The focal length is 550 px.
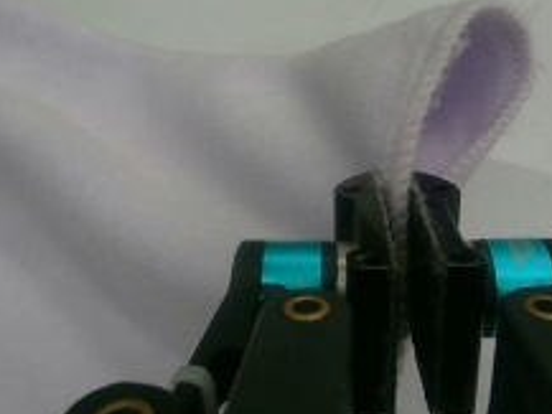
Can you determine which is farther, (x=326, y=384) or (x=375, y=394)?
(x=375, y=394)

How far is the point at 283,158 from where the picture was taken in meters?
0.18

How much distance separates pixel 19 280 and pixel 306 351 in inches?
6.90

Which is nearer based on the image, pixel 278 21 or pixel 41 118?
pixel 41 118

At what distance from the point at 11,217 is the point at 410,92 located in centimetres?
17.0

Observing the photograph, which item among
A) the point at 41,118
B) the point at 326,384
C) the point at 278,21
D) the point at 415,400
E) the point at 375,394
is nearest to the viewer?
the point at 326,384

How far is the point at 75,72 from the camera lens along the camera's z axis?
23.5 centimetres

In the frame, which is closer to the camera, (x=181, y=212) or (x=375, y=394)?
(x=375, y=394)

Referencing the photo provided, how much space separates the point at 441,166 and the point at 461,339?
0.09 metres

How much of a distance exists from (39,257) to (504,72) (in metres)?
0.17

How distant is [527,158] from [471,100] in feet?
0.14

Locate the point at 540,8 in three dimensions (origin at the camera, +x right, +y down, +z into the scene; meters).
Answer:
(0.117, -0.088, 0.232)

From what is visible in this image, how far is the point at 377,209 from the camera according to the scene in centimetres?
9.5

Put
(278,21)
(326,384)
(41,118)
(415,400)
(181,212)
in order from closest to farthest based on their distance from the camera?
1. (326,384)
2. (415,400)
3. (181,212)
4. (41,118)
5. (278,21)

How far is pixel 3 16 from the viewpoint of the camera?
25.9 cm

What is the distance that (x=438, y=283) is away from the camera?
0.08 meters

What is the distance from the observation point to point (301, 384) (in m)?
0.06

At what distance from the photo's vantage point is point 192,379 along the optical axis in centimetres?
6.6

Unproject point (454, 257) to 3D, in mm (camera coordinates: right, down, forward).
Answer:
(26, 8, 80)

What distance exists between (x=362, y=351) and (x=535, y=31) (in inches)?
7.77

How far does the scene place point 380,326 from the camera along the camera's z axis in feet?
0.27

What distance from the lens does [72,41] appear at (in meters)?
0.24

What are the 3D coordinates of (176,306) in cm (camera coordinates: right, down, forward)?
(-3.1, 3.2, 18.1)
